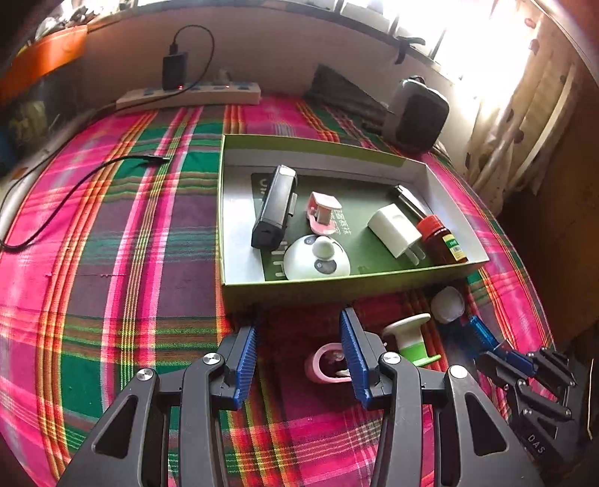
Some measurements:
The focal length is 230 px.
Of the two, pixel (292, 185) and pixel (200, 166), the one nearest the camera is pixel (292, 185).
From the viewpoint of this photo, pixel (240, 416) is 0.095 m away.
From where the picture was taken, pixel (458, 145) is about 0.503 m away.
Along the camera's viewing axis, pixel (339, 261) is 0.137 m out.
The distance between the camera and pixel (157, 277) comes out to 0.126 m.
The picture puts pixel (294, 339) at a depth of 0.127 m.
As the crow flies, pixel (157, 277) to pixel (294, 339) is 0.094 m.
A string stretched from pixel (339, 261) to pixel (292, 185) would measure 0.068 m.
